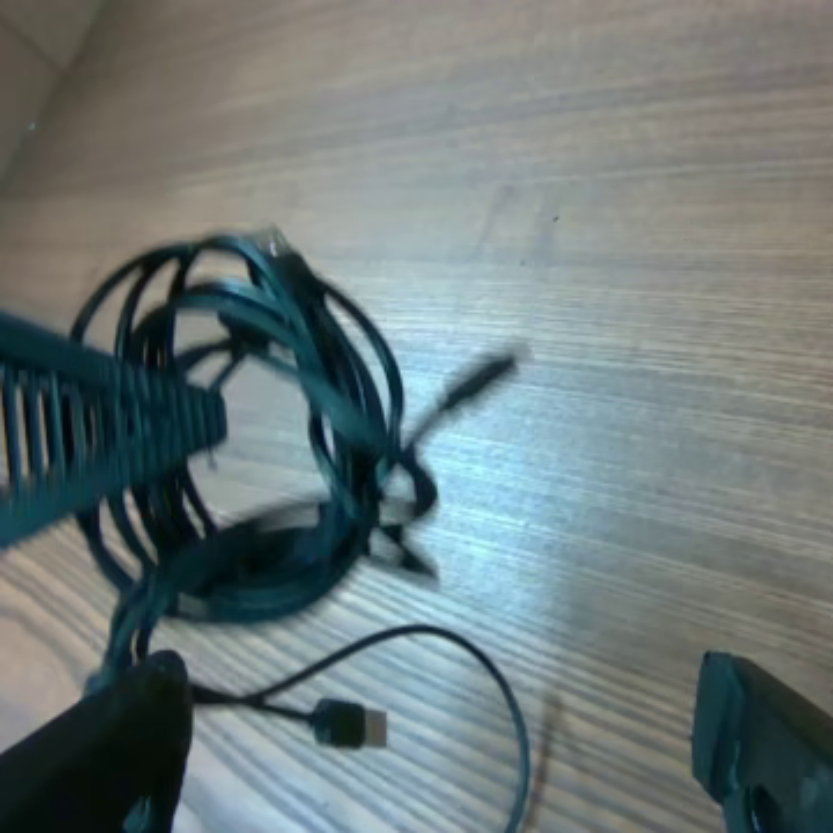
- remaining end effector advance to the small plug at [350, 727]: 17.6 cm
- required lateral move for the small plug at [350, 727]: left
- hand-cam up/down offset from the tool axis to the small plug at [350, 727]: 19.7 cm down
